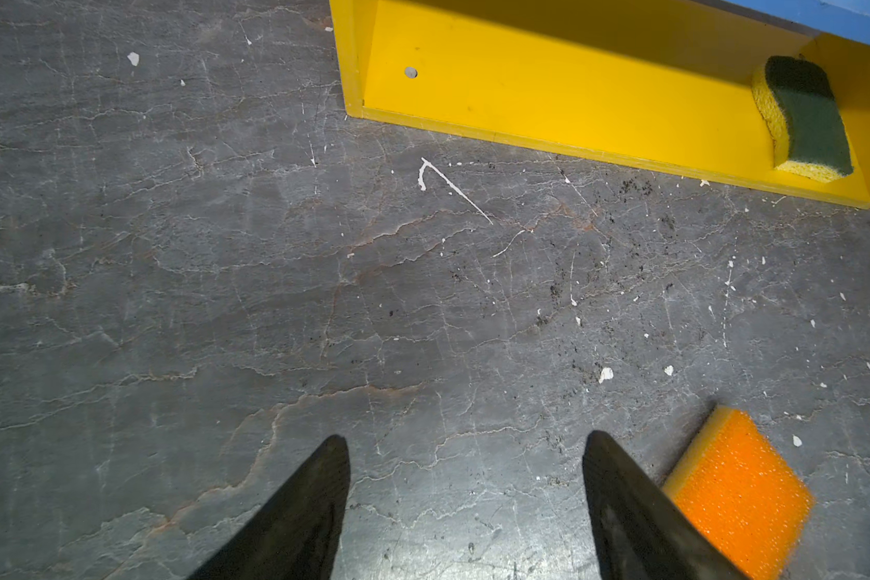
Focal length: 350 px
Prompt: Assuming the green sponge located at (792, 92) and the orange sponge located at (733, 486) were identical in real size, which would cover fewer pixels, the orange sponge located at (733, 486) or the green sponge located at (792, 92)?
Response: the green sponge

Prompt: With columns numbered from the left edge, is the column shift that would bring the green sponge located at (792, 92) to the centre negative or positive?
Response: negative

